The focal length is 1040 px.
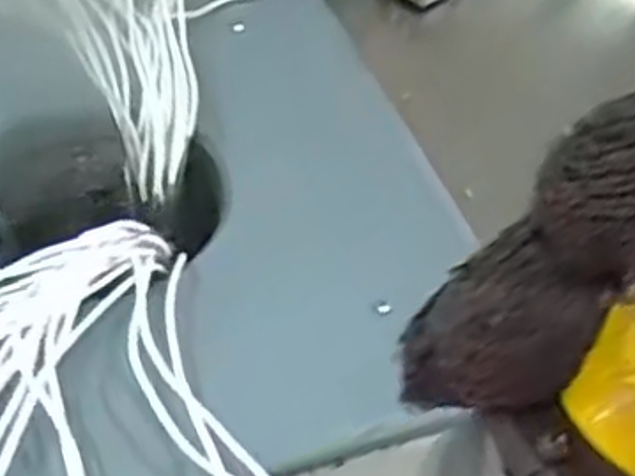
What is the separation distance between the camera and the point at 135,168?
1.547 feet

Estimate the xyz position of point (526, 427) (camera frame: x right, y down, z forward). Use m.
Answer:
(0.035, 0.031, 0.170)

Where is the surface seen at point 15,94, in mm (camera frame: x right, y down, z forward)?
(-155, -73, 542)

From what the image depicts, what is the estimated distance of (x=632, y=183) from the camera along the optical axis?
6.31 inches

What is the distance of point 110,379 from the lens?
1.310ft

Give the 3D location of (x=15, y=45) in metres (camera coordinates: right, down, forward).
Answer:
(-0.156, -0.099, 0.546)

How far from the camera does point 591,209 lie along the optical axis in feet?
0.532

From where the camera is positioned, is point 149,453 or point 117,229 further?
point 117,229

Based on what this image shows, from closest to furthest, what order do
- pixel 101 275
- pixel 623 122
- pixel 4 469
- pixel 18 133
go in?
pixel 623 122, pixel 4 469, pixel 101 275, pixel 18 133

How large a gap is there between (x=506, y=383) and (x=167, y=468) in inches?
9.30

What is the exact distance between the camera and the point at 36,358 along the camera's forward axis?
1.257 feet

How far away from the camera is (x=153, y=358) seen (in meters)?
0.385

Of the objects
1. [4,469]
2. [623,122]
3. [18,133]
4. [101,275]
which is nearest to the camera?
[623,122]

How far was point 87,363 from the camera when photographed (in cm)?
39.9

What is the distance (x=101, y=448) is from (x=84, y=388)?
2.5 cm

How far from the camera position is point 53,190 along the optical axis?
0.551m

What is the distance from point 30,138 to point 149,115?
0.108m

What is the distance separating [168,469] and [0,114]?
0.797 ft

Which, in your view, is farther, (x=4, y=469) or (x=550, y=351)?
(x=4, y=469)

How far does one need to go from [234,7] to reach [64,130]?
120mm

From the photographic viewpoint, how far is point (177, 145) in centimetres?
46.6

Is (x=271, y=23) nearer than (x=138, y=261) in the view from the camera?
No
